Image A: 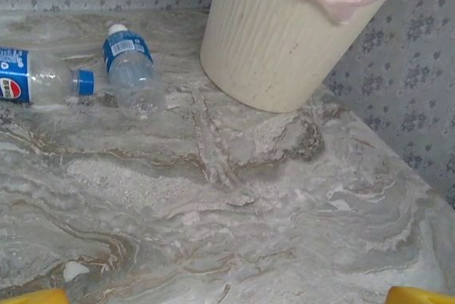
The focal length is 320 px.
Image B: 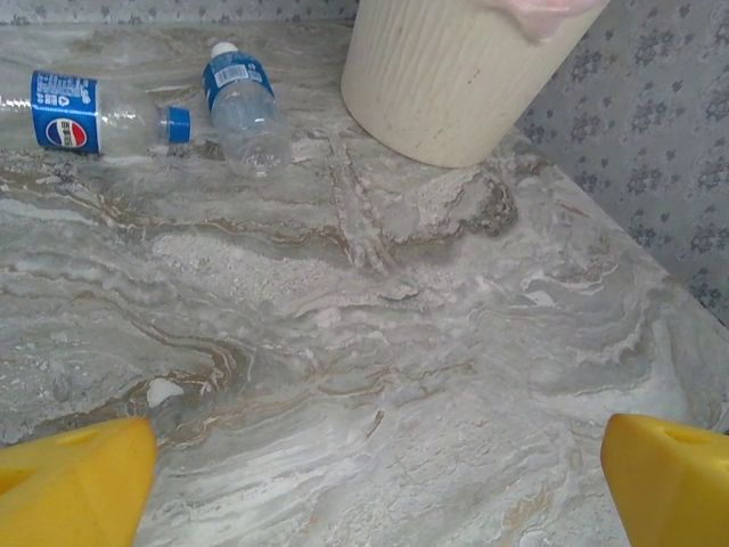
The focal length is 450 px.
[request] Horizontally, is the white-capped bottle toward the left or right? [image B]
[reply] left
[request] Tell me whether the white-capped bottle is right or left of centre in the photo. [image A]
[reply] left
